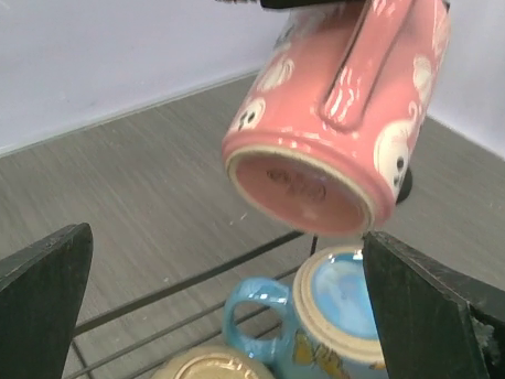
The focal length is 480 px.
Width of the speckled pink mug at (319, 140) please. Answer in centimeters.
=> 7.1
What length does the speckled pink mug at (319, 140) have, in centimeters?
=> 10.1
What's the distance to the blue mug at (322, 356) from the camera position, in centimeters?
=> 27.7
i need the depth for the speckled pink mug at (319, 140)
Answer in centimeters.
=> 17.9
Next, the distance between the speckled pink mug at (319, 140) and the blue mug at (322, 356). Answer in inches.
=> 6.0
